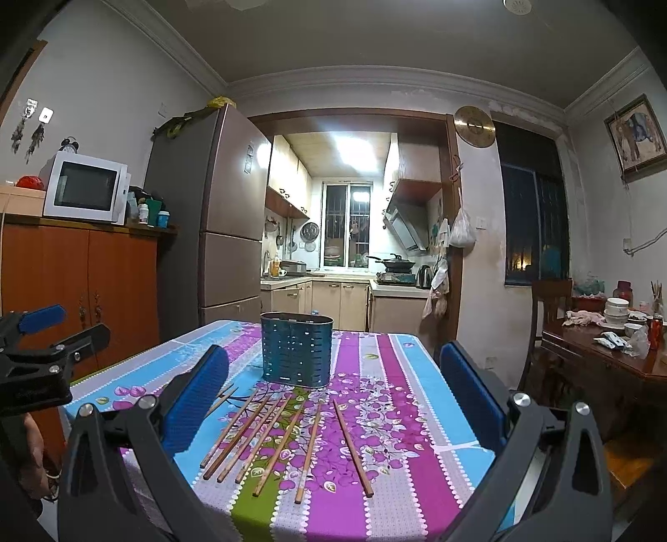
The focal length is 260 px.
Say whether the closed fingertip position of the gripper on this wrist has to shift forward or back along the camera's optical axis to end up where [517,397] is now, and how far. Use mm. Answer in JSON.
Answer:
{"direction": "back", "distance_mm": 65}

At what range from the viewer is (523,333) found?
1.507m

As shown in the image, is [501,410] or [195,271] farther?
[195,271]

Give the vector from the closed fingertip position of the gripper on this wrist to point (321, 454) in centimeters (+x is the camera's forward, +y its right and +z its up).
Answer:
(15.9, -1.9, -20.7)

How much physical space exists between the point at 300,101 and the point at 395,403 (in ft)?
6.706

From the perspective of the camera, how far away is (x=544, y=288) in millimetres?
1435

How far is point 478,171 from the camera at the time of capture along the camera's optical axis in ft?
4.930

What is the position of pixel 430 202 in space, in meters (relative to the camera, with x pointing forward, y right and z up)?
(2.291, 0.927, 0.712)

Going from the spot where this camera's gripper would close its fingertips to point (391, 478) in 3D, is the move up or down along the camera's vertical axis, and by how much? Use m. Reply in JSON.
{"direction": "down", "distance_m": 0.213}

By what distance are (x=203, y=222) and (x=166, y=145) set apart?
0.666 m

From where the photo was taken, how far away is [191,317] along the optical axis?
108.1cm

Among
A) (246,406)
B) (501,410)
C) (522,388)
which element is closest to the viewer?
(501,410)

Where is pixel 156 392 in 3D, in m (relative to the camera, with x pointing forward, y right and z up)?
(0.363, -0.342, -0.224)

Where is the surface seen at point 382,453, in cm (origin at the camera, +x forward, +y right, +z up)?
(28.9, 6.7, -24.7)

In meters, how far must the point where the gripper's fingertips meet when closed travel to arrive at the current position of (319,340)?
0.364

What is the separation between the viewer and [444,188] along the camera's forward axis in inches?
68.81

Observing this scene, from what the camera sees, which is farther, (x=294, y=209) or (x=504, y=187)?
(x=294, y=209)

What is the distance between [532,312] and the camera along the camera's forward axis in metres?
1.483

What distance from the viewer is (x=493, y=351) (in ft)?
5.039

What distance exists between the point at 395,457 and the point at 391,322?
1.654m

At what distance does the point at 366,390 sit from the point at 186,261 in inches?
40.23

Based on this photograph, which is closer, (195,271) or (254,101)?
(195,271)

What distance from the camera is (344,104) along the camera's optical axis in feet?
5.268

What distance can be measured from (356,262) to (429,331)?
2238 millimetres

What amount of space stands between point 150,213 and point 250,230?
616 millimetres

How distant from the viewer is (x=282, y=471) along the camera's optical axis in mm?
245

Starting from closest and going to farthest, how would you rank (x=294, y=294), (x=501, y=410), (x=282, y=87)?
1. (x=501, y=410)
2. (x=282, y=87)
3. (x=294, y=294)
